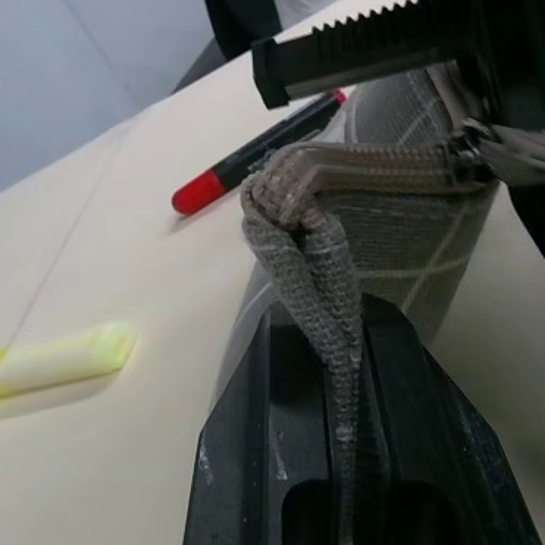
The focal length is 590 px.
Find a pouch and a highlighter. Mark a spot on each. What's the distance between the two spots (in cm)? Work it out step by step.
Pouch: at (425, 219), depth ≈ 9.6 cm
Highlighter: at (43, 362), depth ≈ 31.3 cm
Gap in the image plane ≈ 16.0 cm
Depth gap = 31.3 − 9.6 = 21.7 cm
Straight-line distance = √(gap in the image plane² + depth gap²) = √(16.0² + 21.7²) = 27.0 cm
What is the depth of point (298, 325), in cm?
7.4
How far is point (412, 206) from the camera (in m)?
0.092
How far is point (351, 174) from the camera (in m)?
0.083
